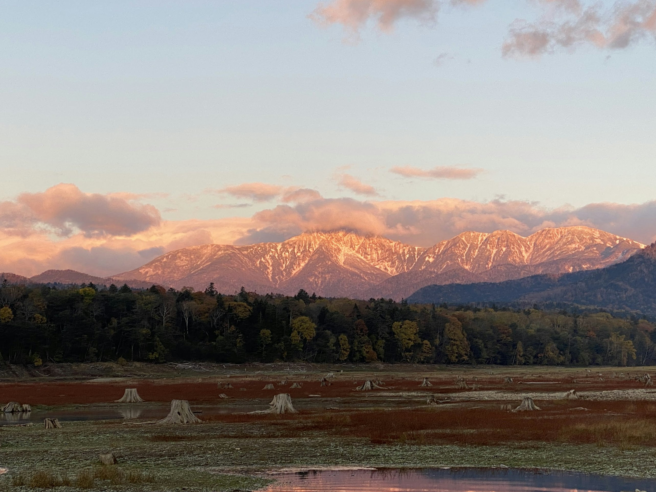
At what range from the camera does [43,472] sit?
1463 inches

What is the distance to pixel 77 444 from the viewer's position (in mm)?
51099

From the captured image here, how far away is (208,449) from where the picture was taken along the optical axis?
47204 mm

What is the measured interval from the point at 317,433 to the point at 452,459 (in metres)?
15.8

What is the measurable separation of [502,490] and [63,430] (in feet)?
128

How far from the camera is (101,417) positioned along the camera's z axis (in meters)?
77.9

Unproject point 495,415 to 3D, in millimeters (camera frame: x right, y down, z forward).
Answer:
(13150, 13263, 68289)

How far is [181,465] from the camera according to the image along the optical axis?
40.3 meters

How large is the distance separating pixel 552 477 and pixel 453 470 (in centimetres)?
472

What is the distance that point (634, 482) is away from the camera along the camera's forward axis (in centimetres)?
3390

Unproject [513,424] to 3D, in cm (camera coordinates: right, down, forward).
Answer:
(1244, 1199, 5837)

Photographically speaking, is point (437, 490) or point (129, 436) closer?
point (437, 490)

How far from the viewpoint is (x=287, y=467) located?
3992 cm

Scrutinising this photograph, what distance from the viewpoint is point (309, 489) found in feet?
109

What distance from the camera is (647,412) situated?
6685 centimetres

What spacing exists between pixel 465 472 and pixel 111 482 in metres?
15.0

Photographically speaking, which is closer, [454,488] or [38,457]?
[454,488]

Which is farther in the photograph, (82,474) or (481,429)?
(481,429)

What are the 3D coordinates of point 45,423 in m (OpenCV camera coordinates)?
(-20.33, 12.85, 63.19)

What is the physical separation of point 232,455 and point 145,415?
36.4 meters

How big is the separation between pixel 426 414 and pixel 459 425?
1060cm

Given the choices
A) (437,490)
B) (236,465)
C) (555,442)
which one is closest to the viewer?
(437,490)

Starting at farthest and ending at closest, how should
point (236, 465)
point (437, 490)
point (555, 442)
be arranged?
point (555, 442) → point (236, 465) → point (437, 490)
